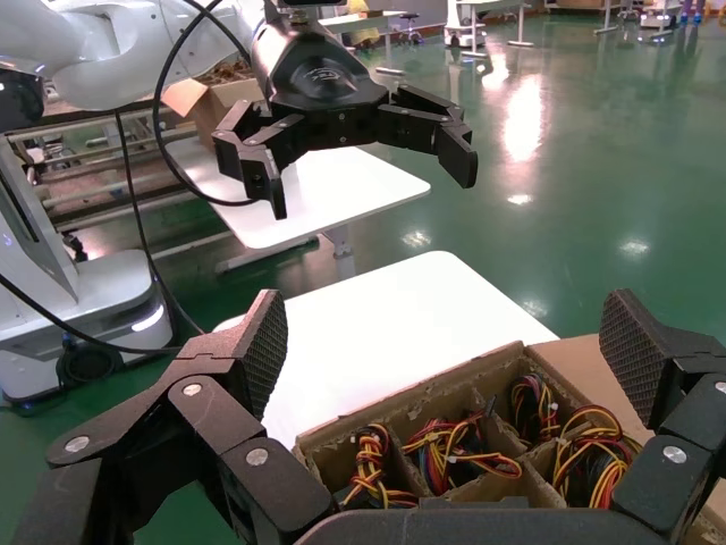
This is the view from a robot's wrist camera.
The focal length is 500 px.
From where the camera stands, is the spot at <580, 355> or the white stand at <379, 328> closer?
the spot at <580, 355>

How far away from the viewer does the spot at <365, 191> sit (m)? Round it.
approximately 1.6 metres

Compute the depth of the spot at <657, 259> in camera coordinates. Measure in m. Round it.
approximately 2.1 metres

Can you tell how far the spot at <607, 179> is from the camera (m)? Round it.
approximately 2.8 metres

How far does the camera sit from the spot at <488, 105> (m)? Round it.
approximately 4.3 metres

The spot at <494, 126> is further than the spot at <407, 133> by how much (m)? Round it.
approximately 3.5 metres

